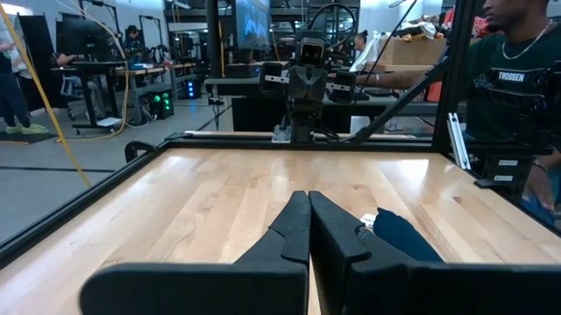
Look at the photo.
Need depth of the spot at x=266, y=180 from the camera. A rough figure will do.
592 millimetres.
In terms of depth, which comes first from the camera: the spot at x=146, y=117 or the spot at x=52, y=174?
The spot at x=52, y=174.
Can you tell me which is farther away, the spot at x=192, y=287 or the spot at x=346, y=290?
The spot at x=346, y=290.
Find which of the spot at x=418, y=45 and the spot at x=48, y=252 lies farther from the camera.
The spot at x=418, y=45.
